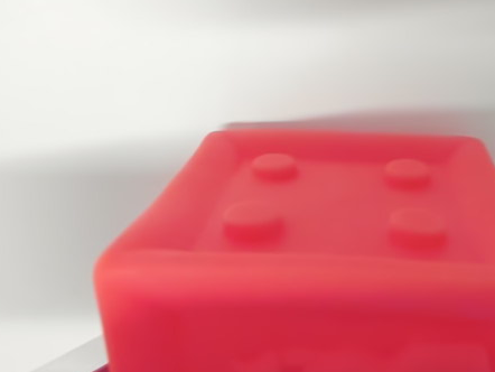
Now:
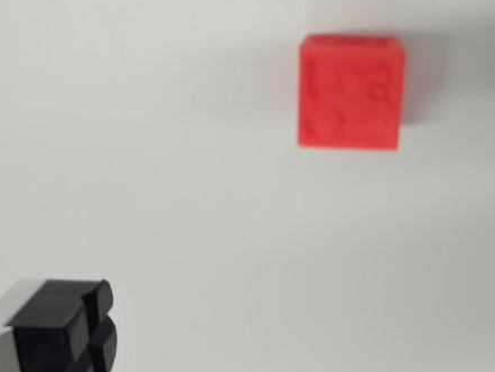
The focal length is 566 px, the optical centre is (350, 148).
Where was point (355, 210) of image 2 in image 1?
out of view
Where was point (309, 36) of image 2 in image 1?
[222, 141]
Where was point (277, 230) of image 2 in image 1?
out of view
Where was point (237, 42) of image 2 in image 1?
[23, 150]
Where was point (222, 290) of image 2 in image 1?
out of view
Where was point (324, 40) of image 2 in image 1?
[251, 183]
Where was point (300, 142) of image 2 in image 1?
out of view
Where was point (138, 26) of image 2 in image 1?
out of view
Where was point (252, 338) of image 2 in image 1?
out of view
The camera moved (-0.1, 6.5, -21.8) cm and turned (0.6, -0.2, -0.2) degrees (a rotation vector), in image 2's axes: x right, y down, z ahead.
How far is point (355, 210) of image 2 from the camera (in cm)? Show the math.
Match in image 1: out of view, so can't triangulate
Estimated depth ≈ 36.9 cm
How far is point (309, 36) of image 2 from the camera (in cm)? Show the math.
Match in image 1: (222, 141)
Lens distortion: small
Corrected for the turn = (222, 141) rotated by (-0.6, 0.2, 0.2) degrees = (224, 146)
Disparity in y = 146 - 36 = 110 px
Pixels from centre = 146 - 148 = -2 px
Depth = (focal length · move down - pixels from centre · move ahead) / disparity = (566 · 6.5 - (-2) · (-21.8)) / 110 = (3679 - 43.6) / 110 = 3635.4 / 110 = 33.0 cm
